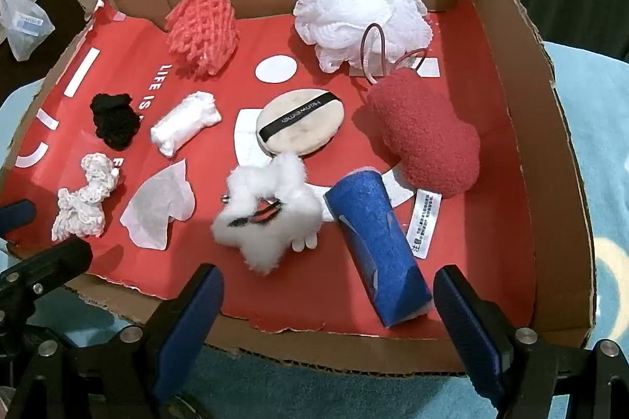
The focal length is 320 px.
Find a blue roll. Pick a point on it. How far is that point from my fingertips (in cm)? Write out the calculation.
Where the fingertips would meet: at (328, 272), depth ≈ 12.9 cm
Blue roll: at (379, 247), depth ≈ 14.2 cm
Ahead = object depth − fingertip depth = 14.2 − 12.9 = 1.3 cm
Right of the fingertips ≈ 2.3 cm
Down from the fingertips ≈ -0.8 cm
Distance = √(ahead² + right² + down²) = √(1.3² + 2.3² + (-0.8)²) = 2.8 cm
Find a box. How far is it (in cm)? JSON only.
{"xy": [564, 174], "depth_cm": 9.3}
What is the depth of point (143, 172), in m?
0.204
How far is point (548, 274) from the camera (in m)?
0.097
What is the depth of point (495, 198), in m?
0.147
